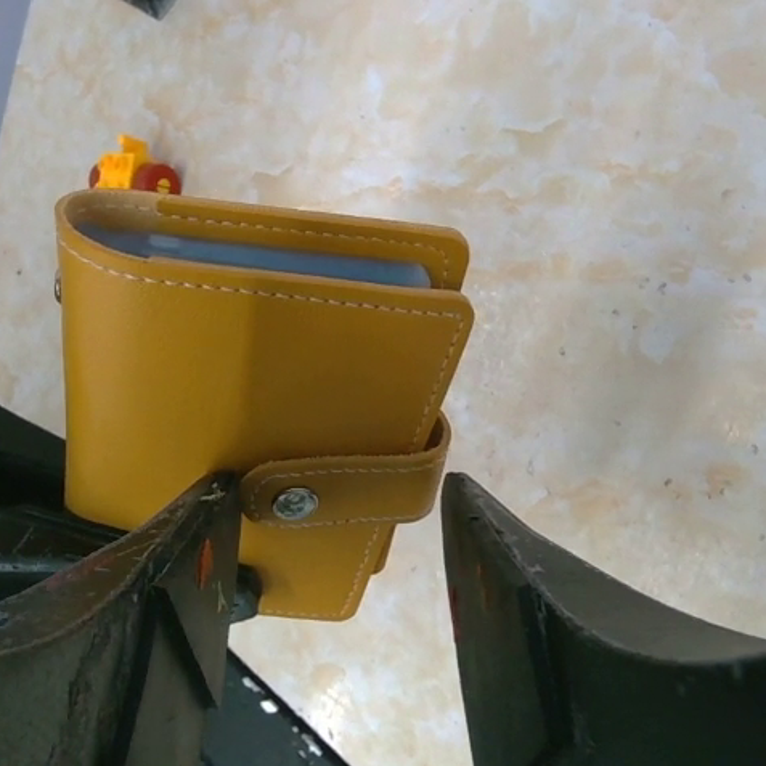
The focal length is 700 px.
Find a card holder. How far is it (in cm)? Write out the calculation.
Location: (262, 373)
Edge pixels: (65, 386), (450, 432)
Apparent size = √((450 − 65)² + (432 − 386)²) = 388 px
Actual size ≈ 7.7 cm
Depth = focal length × actual size / apparent size = 700 × 7.7 / 388 = 13.9 cm
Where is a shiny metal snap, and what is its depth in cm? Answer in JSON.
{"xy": [296, 501], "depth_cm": 14.3}
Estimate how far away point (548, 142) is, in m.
0.289
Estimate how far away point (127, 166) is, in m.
0.413
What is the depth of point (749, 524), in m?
0.242
